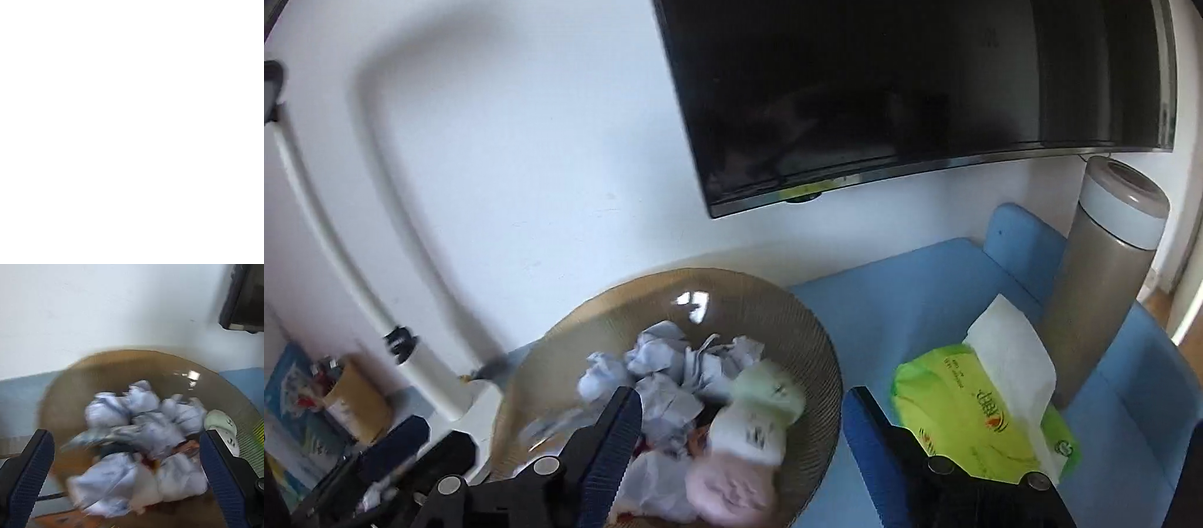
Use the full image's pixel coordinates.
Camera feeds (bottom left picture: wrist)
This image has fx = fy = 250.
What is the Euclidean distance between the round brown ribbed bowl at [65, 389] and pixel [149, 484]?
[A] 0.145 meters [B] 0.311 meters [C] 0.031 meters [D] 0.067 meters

A

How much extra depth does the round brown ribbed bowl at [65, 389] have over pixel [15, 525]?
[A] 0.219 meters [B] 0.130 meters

A

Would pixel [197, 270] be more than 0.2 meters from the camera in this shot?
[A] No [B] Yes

B

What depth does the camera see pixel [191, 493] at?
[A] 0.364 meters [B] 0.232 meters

B

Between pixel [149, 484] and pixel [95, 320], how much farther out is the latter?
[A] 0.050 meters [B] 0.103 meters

B

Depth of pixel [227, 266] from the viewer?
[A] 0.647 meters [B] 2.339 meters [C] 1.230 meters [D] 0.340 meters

D

